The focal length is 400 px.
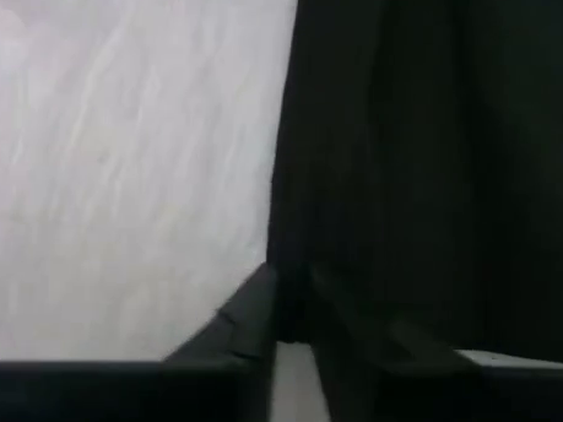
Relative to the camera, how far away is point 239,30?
0.452 feet

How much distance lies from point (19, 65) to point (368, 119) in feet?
0.40

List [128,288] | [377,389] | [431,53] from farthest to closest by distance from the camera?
[431,53] → [128,288] → [377,389]

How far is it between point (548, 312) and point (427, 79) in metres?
0.08

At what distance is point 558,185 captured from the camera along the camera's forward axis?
130 millimetres

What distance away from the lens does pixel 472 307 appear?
4.74 inches

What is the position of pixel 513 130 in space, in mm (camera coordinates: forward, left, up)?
(135, -77, 27)

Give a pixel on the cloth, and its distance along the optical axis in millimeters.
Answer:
[453, 158], 133 millimeters

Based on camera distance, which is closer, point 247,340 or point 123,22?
point 247,340

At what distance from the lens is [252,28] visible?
13.8 centimetres

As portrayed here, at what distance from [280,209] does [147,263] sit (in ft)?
0.14

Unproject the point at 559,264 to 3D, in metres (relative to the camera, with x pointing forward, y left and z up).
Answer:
(0.124, -0.084, -0.016)

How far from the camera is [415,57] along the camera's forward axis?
0.14 metres

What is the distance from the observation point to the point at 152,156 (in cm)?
12.4

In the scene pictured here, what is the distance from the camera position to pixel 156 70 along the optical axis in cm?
13.2

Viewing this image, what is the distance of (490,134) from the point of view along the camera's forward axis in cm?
13.5

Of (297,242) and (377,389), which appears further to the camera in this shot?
(297,242)

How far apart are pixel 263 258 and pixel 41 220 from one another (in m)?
0.07
